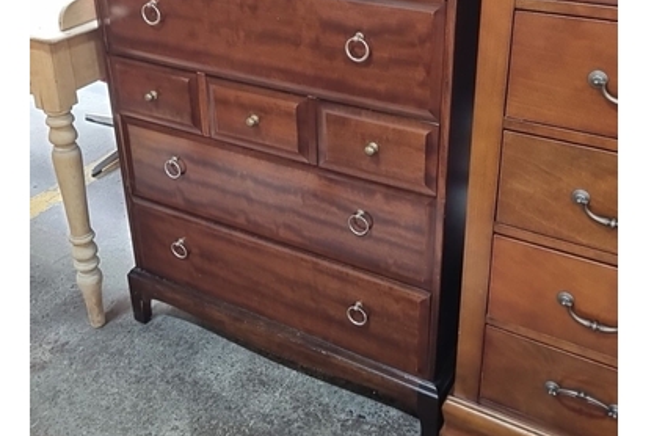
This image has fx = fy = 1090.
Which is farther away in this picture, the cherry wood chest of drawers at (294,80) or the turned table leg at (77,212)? turned table leg
